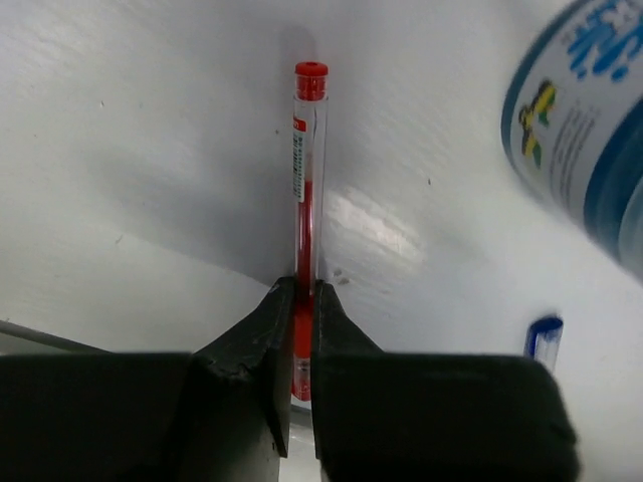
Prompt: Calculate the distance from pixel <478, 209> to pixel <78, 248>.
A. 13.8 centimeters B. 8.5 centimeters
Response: A

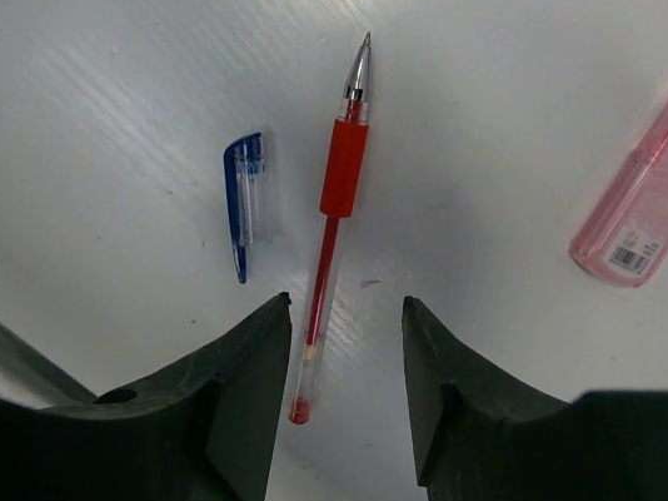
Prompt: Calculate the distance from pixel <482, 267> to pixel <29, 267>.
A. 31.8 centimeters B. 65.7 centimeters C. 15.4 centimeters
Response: C

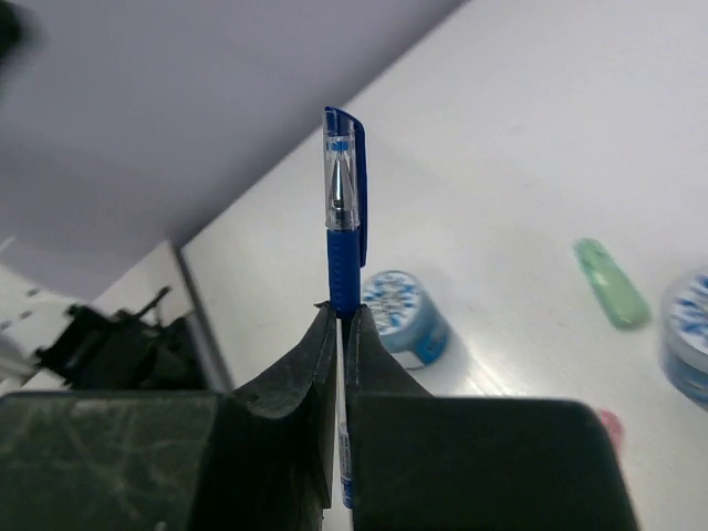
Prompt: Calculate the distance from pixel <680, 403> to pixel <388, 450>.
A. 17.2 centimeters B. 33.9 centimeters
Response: B

